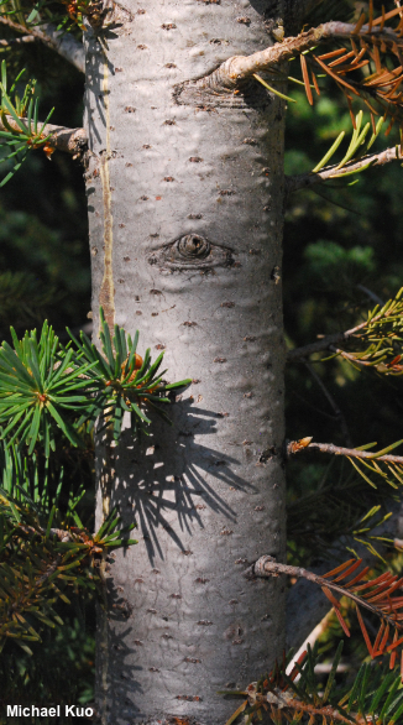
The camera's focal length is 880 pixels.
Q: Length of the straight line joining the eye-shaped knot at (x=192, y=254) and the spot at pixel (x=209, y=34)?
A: 9.8 centimeters.
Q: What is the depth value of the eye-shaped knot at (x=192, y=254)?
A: 40.2 centimeters.
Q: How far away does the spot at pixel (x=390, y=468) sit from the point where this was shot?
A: 42.0 centimeters.
